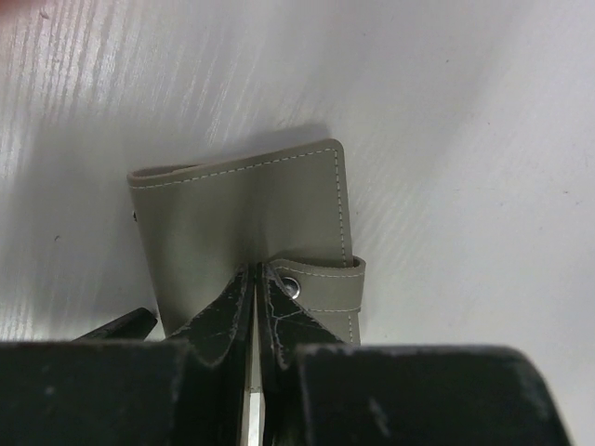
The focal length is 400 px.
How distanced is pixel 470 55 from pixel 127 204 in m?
0.135

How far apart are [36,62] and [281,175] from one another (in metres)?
0.089

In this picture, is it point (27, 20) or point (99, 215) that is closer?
point (27, 20)

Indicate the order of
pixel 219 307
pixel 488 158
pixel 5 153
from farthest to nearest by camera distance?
pixel 488 158 > pixel 5 153 > pixel 219 307

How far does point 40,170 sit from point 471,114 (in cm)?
15.9

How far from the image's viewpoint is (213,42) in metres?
0.129

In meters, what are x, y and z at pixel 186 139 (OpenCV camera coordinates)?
(-0.040, -0.030, 0.139)

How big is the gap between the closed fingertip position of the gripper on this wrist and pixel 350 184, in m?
0.050

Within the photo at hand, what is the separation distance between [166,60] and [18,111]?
0.053 m

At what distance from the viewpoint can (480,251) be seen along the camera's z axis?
0.185 metres

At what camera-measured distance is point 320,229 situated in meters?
0.160

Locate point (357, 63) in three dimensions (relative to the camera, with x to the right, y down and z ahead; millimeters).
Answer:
(20, -55, 141)

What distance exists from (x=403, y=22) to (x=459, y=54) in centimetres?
2.4

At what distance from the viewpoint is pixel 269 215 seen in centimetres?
15.5

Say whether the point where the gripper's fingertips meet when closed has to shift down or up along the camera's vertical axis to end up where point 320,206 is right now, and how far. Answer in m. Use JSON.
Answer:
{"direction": "up", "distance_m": 0.024}

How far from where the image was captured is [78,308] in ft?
0.518

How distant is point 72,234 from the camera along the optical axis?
145 mm

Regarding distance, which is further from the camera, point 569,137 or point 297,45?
point 569,137

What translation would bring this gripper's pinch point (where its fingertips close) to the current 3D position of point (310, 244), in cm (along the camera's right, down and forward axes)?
(2.2, -0.9, 1.3)

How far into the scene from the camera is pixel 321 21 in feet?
0.436

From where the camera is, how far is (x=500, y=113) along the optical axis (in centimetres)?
15.9

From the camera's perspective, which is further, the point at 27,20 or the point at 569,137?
the point at 569,137

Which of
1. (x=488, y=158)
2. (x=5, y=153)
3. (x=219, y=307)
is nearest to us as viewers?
(x=219, y=307)

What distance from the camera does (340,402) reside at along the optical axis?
0.031m

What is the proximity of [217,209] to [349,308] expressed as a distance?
70 mm

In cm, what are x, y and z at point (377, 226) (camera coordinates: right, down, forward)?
(3.3, 0.1, 17.0)

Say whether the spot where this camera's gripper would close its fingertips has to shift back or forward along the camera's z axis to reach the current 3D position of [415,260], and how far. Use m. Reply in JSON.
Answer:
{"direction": "forward", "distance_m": 0.032}
